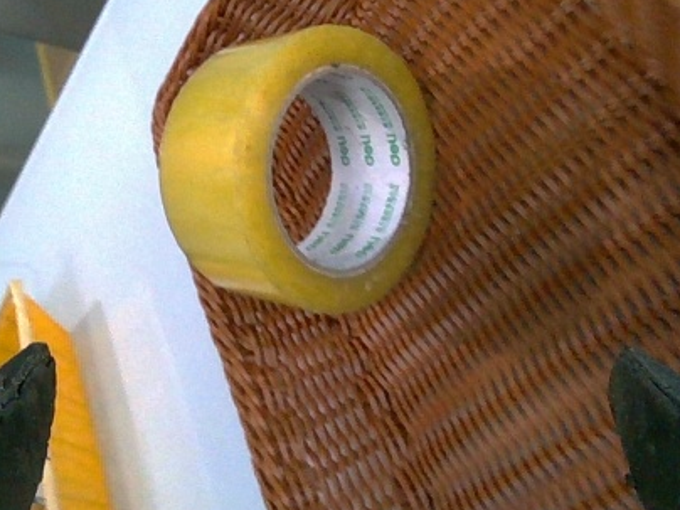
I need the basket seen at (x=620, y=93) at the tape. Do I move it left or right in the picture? left
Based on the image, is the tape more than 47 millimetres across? Yes.
